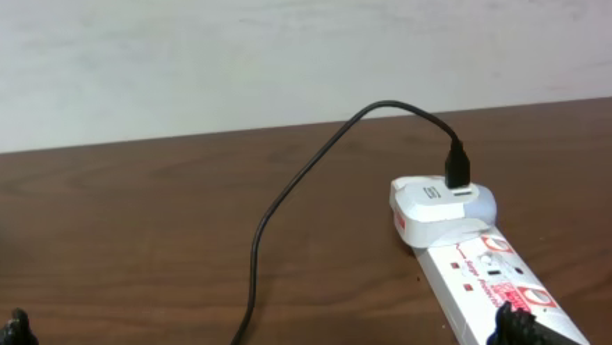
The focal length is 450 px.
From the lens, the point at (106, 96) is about 23 in away.
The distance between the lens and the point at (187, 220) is 17 in.
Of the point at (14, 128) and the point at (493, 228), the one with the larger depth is the point at (14, 128).
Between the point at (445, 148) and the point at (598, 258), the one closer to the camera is the point at (598, 258).
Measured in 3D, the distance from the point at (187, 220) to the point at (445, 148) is 12 in.
